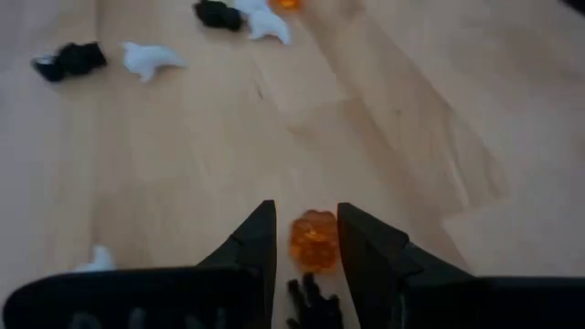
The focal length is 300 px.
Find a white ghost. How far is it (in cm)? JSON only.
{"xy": [144, 58], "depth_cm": 16.9}
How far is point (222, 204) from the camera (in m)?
0.130
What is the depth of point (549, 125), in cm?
15.8
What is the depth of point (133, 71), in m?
0.171
